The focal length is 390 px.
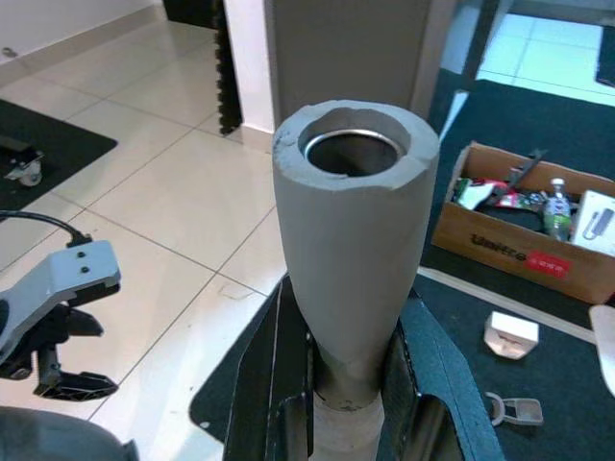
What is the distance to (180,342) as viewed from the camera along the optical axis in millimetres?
1000

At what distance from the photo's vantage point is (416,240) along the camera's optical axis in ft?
0.21

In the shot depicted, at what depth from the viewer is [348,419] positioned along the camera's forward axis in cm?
9.2

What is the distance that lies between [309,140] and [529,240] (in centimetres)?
107.7

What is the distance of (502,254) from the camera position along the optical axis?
3.461 ft

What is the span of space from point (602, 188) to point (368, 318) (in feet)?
4.34

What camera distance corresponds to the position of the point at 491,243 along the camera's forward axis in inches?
41.21

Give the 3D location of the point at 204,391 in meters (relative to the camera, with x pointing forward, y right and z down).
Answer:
(0.906, -0.239, 0.391)

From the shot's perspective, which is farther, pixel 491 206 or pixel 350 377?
pixel 491 206

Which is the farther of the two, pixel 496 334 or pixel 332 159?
pixel 496 334

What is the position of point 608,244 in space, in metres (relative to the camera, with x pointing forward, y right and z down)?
(1.019, 0.794, 0.055)

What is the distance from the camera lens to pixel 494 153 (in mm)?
1186

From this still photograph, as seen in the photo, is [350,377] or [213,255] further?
[213,255]

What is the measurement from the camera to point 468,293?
104.7cm

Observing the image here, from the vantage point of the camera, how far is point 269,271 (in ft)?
3.72

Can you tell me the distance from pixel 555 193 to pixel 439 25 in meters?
0.58

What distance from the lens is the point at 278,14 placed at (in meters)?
1.19

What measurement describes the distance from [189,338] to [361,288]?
3.390 ft

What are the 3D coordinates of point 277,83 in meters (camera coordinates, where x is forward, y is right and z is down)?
(1.328, -0.100, -0.480)

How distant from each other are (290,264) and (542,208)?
1260 millimetres

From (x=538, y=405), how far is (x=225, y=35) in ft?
4.43
